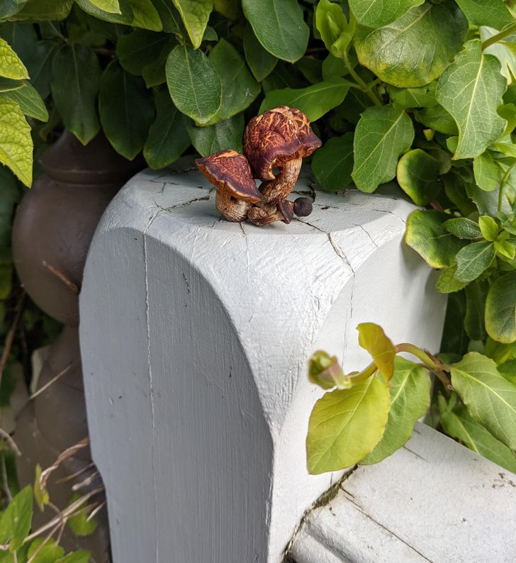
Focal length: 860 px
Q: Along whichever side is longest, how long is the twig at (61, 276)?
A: 22 mm
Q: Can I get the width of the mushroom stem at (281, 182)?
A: 7 mm
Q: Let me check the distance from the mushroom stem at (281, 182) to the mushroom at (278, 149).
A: 15 mm
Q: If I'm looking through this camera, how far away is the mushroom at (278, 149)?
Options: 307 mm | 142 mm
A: 307 mm
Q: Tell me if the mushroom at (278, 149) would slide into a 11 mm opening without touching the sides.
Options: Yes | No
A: No
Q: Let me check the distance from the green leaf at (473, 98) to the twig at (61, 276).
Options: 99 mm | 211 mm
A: 211 mm
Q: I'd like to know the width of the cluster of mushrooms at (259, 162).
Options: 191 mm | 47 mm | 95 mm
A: 47 mm
